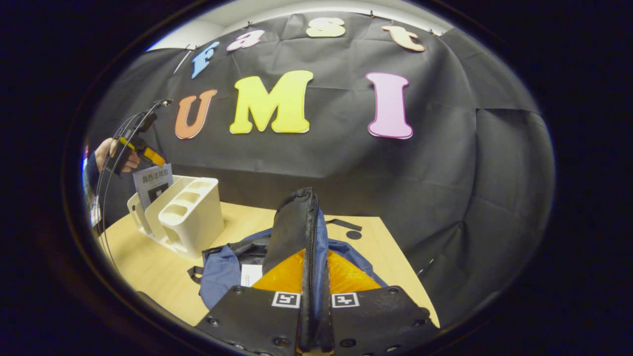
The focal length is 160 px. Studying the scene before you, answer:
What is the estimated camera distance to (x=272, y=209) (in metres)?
0.681

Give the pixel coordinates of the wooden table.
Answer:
(143, 262)

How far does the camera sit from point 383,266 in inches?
14.95

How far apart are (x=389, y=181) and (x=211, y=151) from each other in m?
0.776

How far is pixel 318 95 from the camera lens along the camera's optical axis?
0.499 metres

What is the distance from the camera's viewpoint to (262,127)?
56.7 centimetres

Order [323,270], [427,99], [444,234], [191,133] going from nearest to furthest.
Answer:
[323,270] → [427,99] → [444,234] → [191,133]

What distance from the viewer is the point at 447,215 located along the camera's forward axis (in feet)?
1.686

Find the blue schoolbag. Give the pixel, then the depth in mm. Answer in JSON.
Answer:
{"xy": [222, 272], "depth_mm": 287}

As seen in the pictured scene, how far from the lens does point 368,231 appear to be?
1.829 ft

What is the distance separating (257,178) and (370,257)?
0.521 metres

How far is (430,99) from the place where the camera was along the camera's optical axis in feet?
1.291

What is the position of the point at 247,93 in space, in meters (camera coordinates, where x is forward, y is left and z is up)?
(0.530, 0.278, 0.477)

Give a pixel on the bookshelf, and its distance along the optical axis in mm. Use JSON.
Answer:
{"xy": [190, 223], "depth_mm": 299}

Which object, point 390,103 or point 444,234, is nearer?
point 390,103

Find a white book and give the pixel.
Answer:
[250, 275]

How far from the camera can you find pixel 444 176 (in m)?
0.477

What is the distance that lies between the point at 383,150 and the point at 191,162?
87.7 centimetres

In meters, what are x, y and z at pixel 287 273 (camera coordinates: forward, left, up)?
(0.099, 0.017, -0.064)

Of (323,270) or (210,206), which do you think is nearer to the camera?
(323,270)

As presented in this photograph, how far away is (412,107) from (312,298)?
2.138 feet
